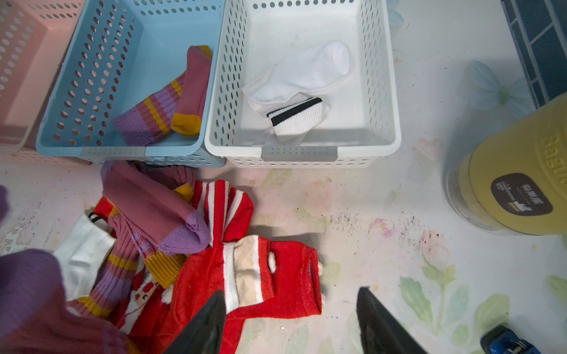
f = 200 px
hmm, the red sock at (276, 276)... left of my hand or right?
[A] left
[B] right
A
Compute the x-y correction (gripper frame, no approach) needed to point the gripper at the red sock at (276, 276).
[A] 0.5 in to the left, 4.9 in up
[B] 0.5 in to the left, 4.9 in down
B
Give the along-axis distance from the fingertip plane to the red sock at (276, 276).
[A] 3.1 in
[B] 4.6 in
B
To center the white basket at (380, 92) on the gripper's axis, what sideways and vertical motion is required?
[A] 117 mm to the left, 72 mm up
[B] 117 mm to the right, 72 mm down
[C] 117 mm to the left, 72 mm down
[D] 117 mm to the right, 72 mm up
D
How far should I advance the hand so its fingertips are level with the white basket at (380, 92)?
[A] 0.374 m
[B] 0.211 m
B
